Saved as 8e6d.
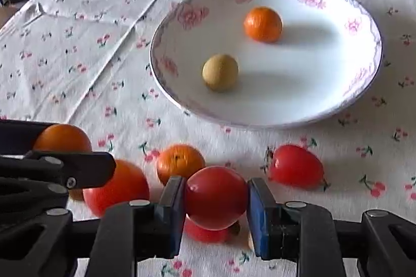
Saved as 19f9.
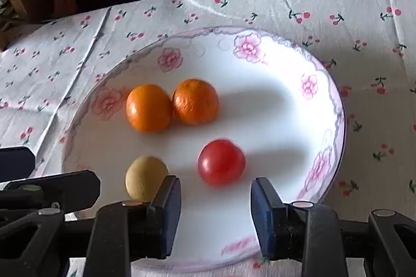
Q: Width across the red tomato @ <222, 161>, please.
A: 1.1in
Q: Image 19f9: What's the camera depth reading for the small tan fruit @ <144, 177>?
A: 8.7in
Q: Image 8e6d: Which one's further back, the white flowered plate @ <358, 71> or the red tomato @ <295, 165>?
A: The white flowered plate
